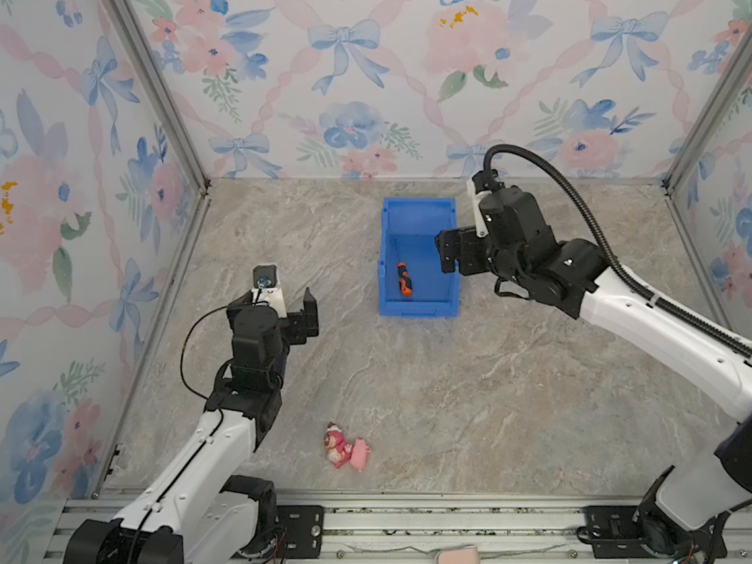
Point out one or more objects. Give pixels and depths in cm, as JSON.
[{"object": "pink eraser block", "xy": [450, 559], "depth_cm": 70.5}, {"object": "pink plush toy", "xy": [342, 453], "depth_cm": 79.9}]
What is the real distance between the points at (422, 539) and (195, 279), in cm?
67.1
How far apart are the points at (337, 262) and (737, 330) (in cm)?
85.1
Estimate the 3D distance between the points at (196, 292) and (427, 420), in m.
0.543
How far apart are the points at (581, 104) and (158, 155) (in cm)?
93.7
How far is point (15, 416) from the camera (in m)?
0.666
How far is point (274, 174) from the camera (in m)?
1.255
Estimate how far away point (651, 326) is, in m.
0.494
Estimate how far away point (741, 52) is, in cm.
96.7
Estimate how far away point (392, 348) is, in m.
0.951
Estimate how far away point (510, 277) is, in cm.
62.6
